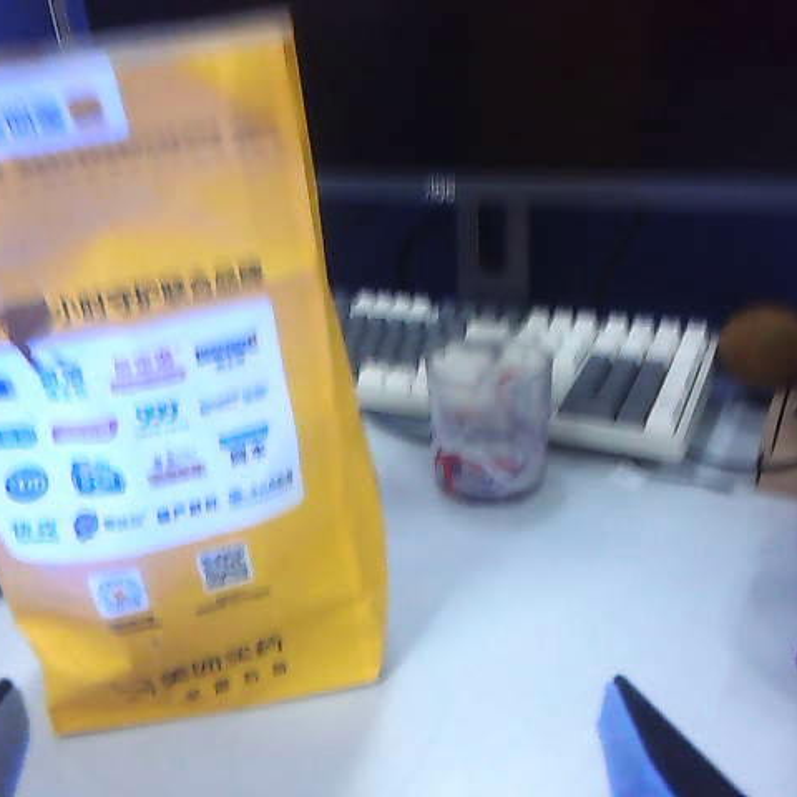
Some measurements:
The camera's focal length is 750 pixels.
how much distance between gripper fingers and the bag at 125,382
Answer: 18.8 centimeters
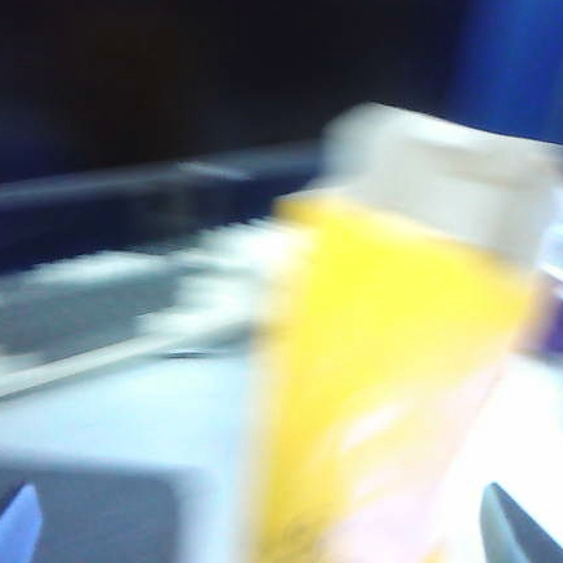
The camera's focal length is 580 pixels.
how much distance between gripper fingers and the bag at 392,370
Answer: 14.1 centimeters
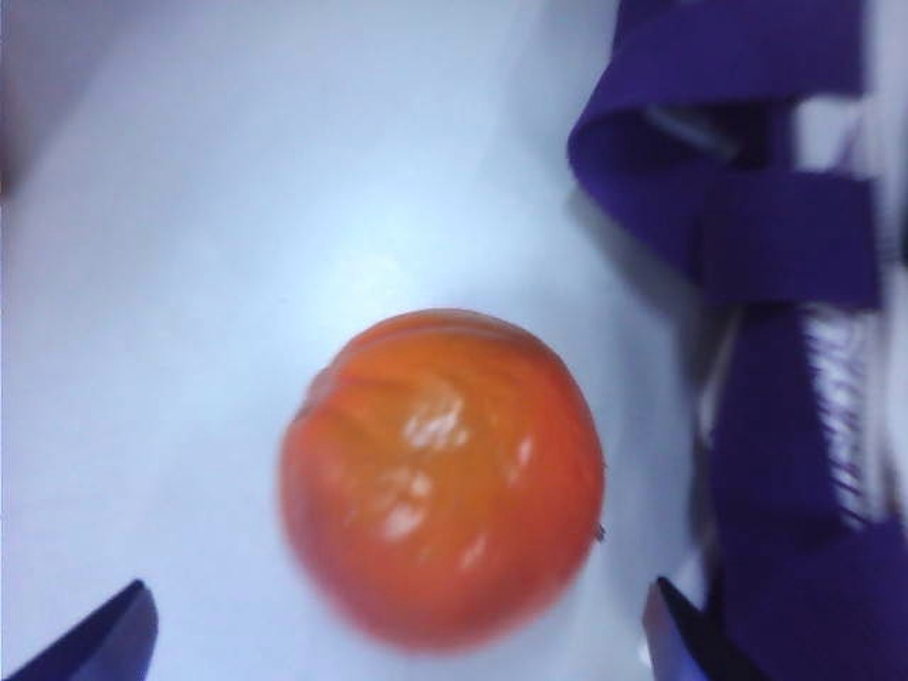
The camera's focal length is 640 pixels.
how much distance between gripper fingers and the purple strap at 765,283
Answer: 12.5 centimeters
